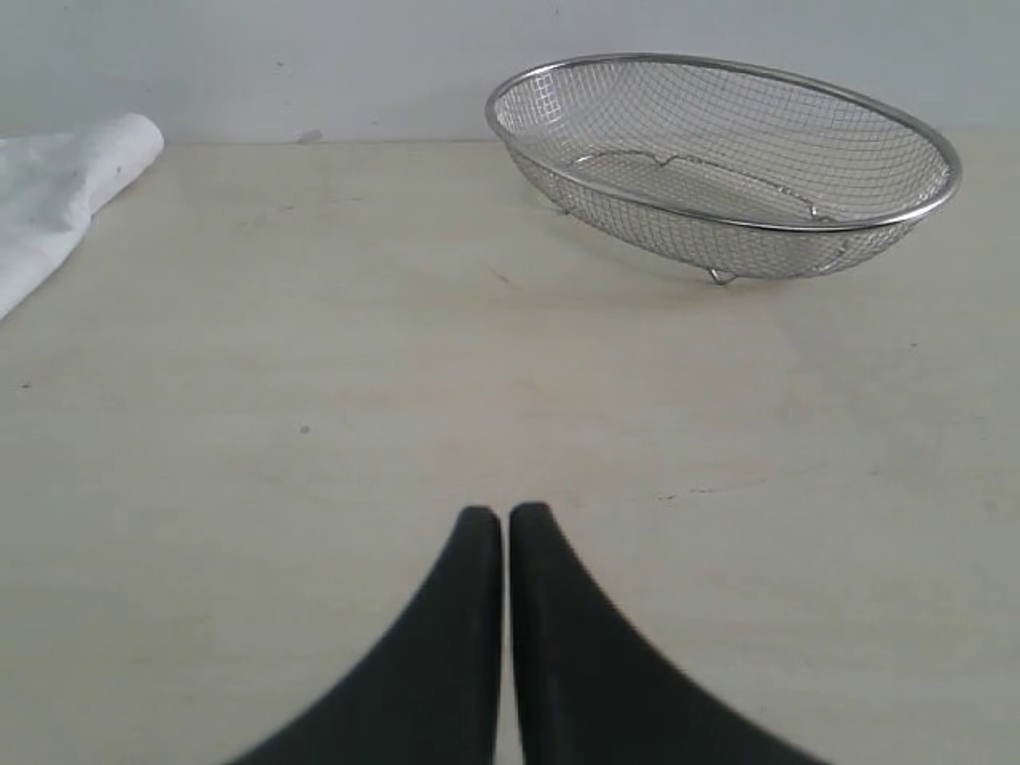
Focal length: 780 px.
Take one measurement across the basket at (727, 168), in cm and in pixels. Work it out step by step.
Actual span: about 27.7 cm
Edges: (489, 127), (933, 213)
Span in pixels = sqrt((933 - 489)^2 + (213 - 127)^2) = 452 px
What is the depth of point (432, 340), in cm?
44.8
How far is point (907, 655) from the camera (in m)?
0.284
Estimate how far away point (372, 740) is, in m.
0.063
